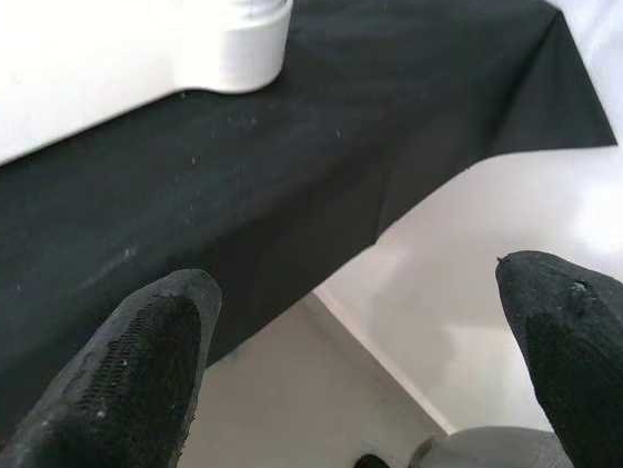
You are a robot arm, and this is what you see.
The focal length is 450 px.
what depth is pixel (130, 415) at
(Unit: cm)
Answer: 6.5 cm
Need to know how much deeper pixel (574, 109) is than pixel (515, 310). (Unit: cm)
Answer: 25.4 cm
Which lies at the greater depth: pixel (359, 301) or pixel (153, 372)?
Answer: pixel (359, 301)
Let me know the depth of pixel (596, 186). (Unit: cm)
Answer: 36.7 cm
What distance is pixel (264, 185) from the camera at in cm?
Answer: 19.1 cm
